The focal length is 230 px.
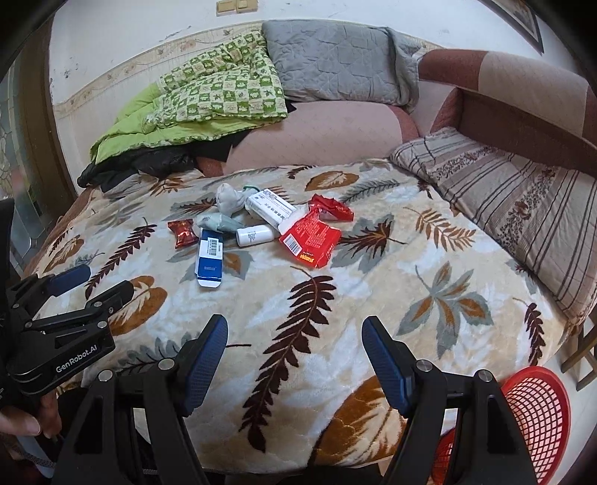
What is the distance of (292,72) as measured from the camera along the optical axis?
57.4 centimetres

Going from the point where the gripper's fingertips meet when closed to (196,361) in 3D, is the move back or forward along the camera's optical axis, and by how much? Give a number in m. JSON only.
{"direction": "back", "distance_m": 0.050}

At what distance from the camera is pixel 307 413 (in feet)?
0.602

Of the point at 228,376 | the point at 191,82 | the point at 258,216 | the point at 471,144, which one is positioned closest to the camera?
the point at 228,376

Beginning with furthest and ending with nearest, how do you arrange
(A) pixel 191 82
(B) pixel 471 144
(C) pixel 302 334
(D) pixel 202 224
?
(A) pixel 191 82 > (B) pixel 471 144 > (D) pixel 202 224 > (C) pixel 302 334

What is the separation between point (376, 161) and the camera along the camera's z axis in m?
0.666

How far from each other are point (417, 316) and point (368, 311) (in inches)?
2.56

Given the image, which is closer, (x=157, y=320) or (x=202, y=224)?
(x=157, y=320)

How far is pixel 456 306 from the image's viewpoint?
0.829 ft

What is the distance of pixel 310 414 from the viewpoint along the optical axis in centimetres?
18.3

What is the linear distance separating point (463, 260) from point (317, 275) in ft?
0.844

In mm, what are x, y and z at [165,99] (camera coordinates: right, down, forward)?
(-468, -577, 586)

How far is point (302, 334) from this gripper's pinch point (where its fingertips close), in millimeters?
127

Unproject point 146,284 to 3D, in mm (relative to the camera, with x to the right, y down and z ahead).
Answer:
(-234, 42, 307)

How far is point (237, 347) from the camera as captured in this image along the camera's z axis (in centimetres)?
23.6

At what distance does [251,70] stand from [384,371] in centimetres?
85.1

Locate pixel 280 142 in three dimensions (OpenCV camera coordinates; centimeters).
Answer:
(-4.4, -35.5, 64.0)

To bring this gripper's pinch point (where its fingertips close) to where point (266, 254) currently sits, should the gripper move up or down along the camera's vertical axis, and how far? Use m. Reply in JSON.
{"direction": "up", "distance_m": 0.042}

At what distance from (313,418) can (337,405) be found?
26mm

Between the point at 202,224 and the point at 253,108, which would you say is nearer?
the point at 202,224

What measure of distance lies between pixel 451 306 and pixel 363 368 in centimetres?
15.6

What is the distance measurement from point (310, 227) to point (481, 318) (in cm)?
29.7

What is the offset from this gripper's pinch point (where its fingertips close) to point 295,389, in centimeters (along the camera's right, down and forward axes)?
(0.0, 9.4, 7.2)

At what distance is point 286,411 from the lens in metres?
0.186

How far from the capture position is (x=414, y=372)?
0.229 ft

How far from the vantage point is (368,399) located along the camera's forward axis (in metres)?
0.188
